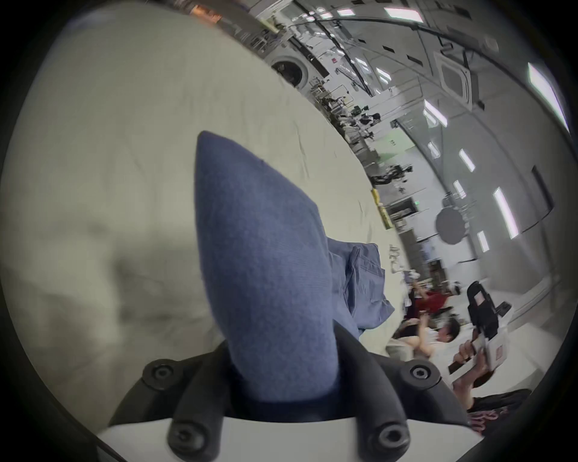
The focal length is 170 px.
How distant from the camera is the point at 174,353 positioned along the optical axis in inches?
2.87

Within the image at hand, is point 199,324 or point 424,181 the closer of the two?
point 199,324

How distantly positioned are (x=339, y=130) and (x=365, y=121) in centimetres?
86.6

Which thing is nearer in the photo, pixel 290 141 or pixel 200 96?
pixel 200 96

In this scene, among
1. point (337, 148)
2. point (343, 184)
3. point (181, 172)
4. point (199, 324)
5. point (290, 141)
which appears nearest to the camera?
point (199, 324)

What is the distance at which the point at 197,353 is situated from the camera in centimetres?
8.3

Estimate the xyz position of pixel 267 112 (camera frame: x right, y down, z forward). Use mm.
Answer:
(-44, -234, 281)

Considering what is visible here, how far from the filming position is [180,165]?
0.388ft

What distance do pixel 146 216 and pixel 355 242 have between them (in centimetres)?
39.4

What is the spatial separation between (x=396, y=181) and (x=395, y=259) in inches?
178.43

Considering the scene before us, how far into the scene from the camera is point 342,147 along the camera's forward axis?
768mm

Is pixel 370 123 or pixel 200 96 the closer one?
pixel 200 96

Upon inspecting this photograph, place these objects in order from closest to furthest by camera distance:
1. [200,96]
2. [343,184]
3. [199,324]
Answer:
[199,324], [200,96], [343,184]

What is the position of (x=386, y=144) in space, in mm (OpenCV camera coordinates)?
(3222, -2883, 4595)

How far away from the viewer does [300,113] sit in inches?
18.25

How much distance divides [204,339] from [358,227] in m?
0.440

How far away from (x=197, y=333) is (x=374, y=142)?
6.445 metres

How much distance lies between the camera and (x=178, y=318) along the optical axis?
0.085m

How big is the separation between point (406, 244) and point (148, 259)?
4.016m

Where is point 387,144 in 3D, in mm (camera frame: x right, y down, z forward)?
(3244, -2876, 4573)

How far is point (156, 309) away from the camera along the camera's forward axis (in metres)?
0.077

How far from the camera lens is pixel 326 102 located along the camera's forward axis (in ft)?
21.291

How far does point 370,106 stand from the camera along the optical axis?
5.101m
